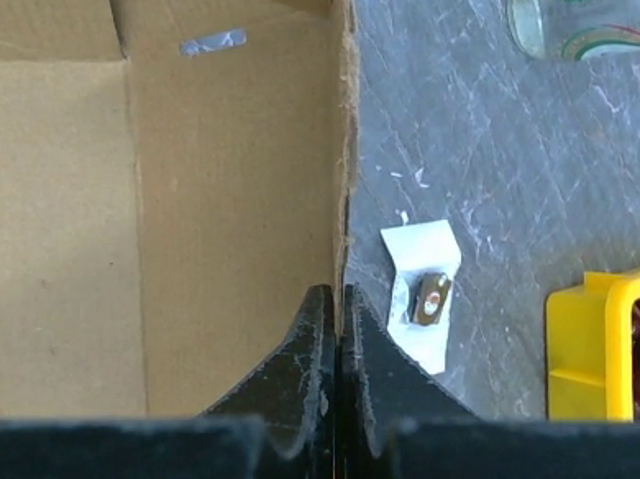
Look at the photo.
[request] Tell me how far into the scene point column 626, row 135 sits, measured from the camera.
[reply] Approx. 48.8 centimetres.
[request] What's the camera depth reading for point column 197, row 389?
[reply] Approx. 21.7 centimetres.
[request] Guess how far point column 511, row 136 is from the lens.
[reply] Approx. 39.3 centimetres.
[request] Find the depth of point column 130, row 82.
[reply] Approx. 22.3 centimetres.
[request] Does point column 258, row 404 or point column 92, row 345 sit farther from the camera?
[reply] Point column 92, row 345.
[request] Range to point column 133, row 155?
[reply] Approx. 22.6 centimetres.
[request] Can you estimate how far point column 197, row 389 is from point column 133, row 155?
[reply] Approx. 8.4 centimetres.
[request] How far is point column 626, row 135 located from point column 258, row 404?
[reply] Approx. 48.4 centimetres.
